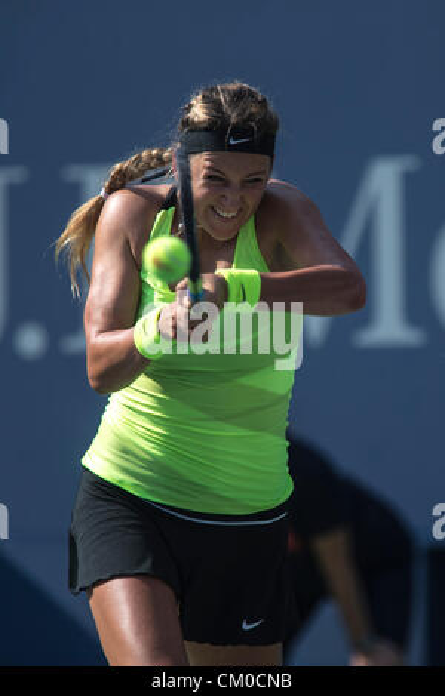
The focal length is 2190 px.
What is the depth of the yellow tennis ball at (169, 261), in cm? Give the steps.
Edges: (168, 235), (168, 286)
Real size ≈ 8.7 cm
Size in pixels = 286 − 235 = 51 px
Depth = focal length × real size / size in pixels = 2190 × 8.7 / 51 = 373.6 cm
